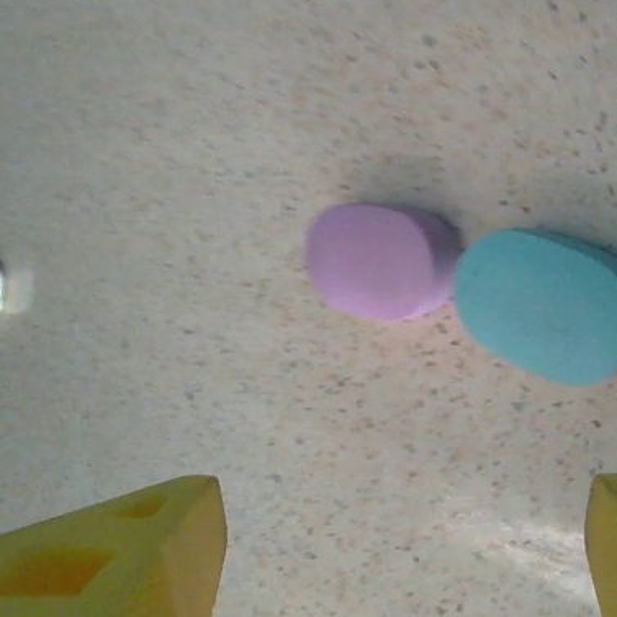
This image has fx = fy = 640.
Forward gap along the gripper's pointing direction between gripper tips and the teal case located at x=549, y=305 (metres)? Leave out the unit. 0.095
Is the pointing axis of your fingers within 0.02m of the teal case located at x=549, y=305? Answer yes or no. no
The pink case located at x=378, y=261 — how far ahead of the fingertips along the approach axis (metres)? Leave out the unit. 0.134
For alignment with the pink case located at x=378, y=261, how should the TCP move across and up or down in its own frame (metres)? left: 0.008, down: 0.024
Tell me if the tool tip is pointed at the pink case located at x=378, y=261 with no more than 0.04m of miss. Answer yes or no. yes
